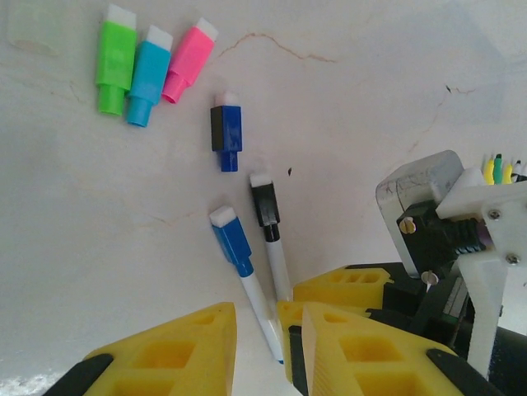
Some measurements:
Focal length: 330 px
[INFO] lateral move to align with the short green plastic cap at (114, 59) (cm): 6 left
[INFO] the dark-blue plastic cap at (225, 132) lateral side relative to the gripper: left
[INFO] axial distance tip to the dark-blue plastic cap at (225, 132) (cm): 9
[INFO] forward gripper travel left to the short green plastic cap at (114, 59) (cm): 7
